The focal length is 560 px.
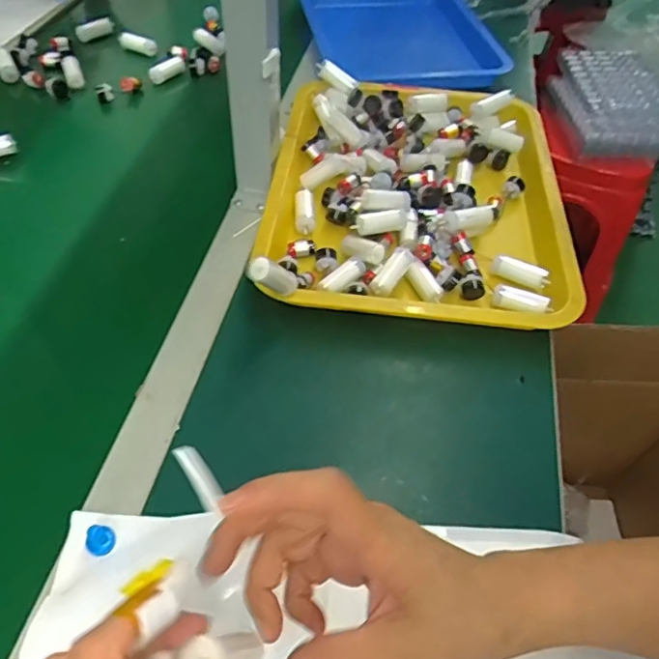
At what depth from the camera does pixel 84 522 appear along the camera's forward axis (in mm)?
384

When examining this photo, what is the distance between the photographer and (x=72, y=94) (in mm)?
750

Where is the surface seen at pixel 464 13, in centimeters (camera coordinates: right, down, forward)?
(21.5, -50.4, 88.5)

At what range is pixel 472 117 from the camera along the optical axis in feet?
2.219

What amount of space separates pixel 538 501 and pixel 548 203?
32.0 centimetres

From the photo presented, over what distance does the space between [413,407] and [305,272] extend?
0.159 meters

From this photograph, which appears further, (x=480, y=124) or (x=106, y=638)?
(x=480, y=124)

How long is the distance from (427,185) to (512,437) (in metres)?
0.281

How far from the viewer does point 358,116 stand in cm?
66.7

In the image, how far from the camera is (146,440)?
42.8 cm

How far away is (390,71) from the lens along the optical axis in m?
0.935

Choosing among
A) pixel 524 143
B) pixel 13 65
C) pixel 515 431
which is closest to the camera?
pixel 515 431

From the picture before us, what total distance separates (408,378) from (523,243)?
0.225 m

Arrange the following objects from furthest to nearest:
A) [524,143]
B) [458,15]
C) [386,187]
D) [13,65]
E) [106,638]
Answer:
[458,15] → [13,65] → [524,143] → [386,187] → [106,638]

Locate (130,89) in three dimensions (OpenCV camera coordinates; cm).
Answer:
(-26.2, -31.7, 73.2)

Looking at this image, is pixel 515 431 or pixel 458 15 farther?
pixel 458 15

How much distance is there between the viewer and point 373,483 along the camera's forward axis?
1.362ft

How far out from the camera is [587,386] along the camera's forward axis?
0.916 meters

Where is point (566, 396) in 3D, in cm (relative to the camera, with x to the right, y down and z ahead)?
(41.6, 11.8, 97.3)

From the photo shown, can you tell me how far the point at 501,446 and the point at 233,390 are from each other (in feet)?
0.725

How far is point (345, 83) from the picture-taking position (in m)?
0.686

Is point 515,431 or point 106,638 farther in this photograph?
point 515,431

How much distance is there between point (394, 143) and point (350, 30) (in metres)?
0.390
